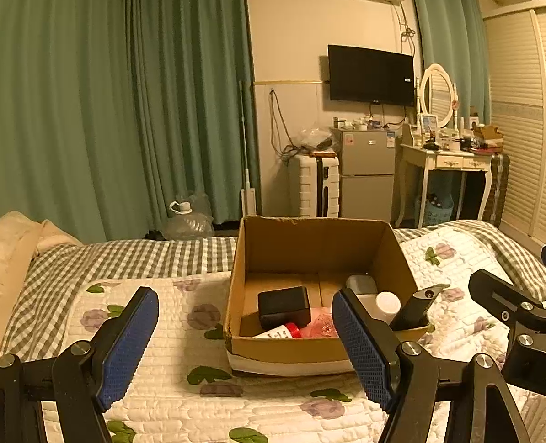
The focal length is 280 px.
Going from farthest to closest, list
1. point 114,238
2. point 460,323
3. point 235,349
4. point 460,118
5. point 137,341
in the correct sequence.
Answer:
1. point 460,118
2. point 114,238
3. point 460,323
4. point 235,349
5. point 137,341

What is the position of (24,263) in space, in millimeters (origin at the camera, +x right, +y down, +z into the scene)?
(-524, 94, 418)

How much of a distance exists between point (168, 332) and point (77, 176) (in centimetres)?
122.7

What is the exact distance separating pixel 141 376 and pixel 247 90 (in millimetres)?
2059

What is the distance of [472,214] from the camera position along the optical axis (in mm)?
2065

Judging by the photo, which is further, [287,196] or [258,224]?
[287,196]

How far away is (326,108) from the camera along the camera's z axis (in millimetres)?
1999

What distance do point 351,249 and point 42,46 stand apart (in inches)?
57.06

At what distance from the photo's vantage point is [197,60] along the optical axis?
1.850 m

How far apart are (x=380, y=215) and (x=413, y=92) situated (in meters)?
1.057

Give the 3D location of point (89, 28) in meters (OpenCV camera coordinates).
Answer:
(-1.008, -1.112, 1.057)

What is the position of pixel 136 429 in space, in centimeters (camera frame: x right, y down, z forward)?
(-12.8, 21.0, 19.8)

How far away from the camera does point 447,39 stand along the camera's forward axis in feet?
5.550

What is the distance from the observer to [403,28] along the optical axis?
69.66 inches

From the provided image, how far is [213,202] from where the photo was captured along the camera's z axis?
224.0 cm

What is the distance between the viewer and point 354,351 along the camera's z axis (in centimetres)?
9.6

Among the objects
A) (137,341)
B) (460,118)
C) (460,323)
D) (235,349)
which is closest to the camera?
(137,341)

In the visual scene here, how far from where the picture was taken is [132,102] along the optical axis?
1.838 m

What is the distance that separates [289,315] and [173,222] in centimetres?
136.9

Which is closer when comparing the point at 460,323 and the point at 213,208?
the point at 460,323

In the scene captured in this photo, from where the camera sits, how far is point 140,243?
0.552 m

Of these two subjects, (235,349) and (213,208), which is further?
(213,208)

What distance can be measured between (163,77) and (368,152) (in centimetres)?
161.9
